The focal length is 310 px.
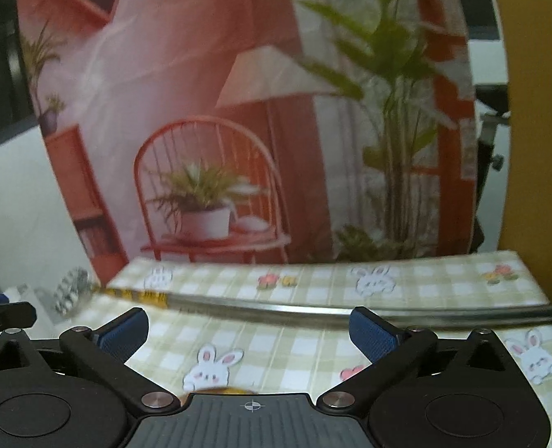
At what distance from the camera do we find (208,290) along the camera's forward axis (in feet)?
1.939

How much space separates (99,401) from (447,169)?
0.768m

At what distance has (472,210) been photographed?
0.672 meters

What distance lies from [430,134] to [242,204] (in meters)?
0.498

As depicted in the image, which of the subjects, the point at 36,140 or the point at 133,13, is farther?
the point at 36,140

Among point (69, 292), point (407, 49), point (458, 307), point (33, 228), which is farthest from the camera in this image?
point (33, 228)

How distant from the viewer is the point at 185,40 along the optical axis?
61.2 centimetres

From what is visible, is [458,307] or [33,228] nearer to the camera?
[458,307]

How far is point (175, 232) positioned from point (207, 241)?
0.333ft

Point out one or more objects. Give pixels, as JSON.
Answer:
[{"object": "long steel pole", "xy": [346, 314]}]

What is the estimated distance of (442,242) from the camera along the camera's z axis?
2.357ft

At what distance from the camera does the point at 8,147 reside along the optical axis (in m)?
0.986

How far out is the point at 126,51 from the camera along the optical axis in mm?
635

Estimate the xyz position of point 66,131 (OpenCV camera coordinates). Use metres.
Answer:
(-0.631, -0.293, 0.753)

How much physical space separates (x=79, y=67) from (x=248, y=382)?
0.890 meters

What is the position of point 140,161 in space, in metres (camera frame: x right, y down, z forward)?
(-0.366, -0.173, 0.771)

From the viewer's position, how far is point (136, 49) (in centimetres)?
63.0

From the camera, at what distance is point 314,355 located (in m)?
0.405
